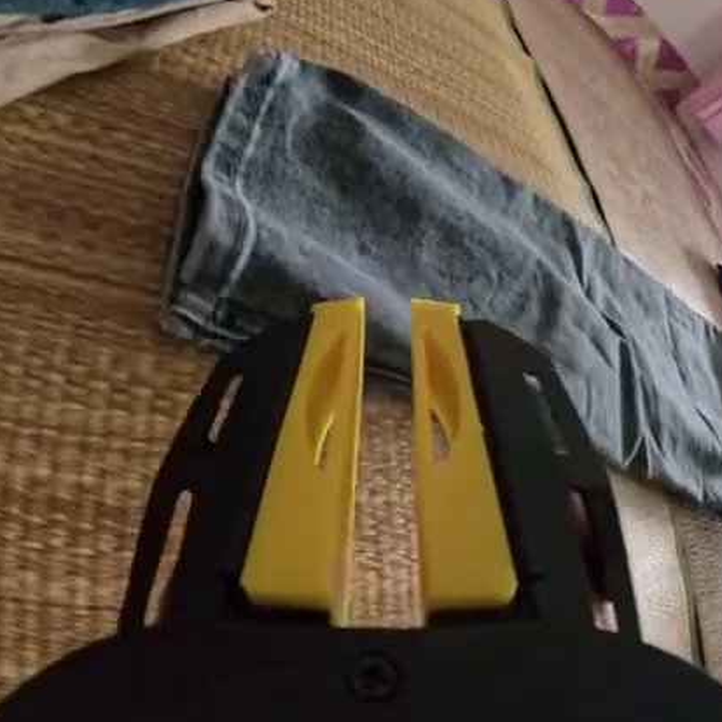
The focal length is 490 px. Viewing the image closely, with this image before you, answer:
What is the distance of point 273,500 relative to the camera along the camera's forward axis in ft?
0.254

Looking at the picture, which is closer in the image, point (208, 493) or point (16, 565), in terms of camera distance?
point (208, 493)

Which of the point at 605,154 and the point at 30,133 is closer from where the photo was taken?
the point at 30,133

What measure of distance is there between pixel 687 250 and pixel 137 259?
902 millimetres

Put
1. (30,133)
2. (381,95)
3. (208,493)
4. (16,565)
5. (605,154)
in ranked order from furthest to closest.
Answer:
(605,154), (381,95), (30,133), (16,565), (208,493)

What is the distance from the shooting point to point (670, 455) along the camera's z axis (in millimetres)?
376

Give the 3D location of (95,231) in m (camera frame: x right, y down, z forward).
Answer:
(-0.108, -0.049, 0.177)

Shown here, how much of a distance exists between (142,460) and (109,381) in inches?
1.18

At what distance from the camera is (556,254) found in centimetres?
36.6

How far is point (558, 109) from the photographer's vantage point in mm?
584

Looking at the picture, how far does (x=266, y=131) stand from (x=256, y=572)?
208 millimetres

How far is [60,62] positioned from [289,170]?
12.2cm

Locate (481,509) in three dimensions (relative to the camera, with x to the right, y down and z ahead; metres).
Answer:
(0.019, 0.024, 0.075)

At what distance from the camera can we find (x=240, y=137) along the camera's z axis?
0.209m

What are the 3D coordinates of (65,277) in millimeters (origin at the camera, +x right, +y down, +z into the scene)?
(-112, -28, 165)

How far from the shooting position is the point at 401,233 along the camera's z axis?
10.00 inches

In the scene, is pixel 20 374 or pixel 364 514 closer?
pixel 20 374

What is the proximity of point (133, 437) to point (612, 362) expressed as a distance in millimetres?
316

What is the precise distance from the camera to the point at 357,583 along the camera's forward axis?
7.54 inches

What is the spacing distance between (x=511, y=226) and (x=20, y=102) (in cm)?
30.5

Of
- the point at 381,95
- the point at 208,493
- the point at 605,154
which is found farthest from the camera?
the point at 605,154

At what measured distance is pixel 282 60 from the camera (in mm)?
221

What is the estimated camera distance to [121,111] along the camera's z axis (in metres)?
0.200
